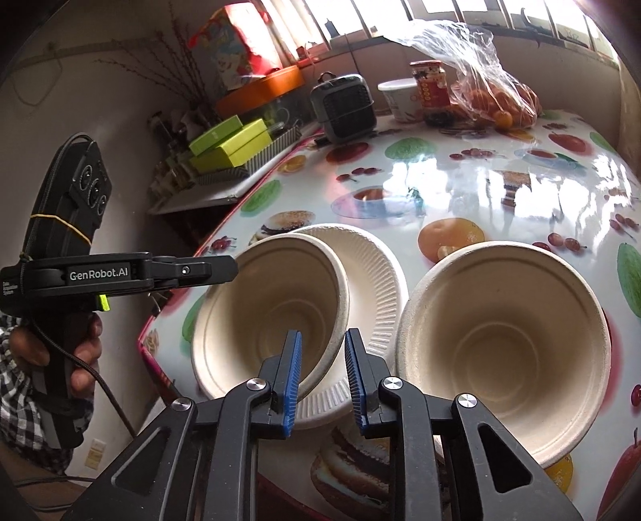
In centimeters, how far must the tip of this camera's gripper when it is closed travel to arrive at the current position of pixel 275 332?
7.5

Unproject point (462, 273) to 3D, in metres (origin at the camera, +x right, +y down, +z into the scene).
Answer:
(0.083, 0.001, 0.128)

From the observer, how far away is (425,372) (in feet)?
0.389

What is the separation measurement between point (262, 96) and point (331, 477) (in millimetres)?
809

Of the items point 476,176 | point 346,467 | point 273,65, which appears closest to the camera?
point 346,467

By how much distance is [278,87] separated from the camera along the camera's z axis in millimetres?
560

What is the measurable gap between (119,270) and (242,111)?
756 millimetres

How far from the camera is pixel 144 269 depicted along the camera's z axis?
0.102 meters

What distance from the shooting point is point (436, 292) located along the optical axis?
0.414 ft

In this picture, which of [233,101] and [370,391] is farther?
[233,101]

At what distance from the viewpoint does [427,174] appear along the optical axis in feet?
0.922

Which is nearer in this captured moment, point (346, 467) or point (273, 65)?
point (346, 467)

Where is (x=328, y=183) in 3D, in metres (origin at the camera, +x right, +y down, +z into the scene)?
(0.013, -0.135, 0.356)

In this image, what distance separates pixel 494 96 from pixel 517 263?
1.312 feet

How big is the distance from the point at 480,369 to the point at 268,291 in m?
0.169

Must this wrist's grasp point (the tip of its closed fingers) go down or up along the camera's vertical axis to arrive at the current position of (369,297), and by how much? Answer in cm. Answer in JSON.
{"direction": "up", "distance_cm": 2.0}

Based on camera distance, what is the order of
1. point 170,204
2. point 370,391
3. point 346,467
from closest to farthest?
point 370,391
point 346,467
point 170,204

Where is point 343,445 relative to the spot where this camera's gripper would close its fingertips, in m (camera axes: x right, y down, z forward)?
(0.014, 0.074, 0.001)

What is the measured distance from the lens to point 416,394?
7.1 centimetres

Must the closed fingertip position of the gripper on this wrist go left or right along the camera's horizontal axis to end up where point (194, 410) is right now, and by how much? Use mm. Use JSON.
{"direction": "left", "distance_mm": 42}

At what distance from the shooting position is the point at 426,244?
0.694 feet

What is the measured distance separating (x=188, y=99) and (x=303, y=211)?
35.57 inches

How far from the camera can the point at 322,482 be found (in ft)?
0.380

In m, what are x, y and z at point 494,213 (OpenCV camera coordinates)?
(0.178, -0.061, 0.199)

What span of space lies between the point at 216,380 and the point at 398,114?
558 millimetres

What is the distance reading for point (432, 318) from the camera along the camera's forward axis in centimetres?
12.6
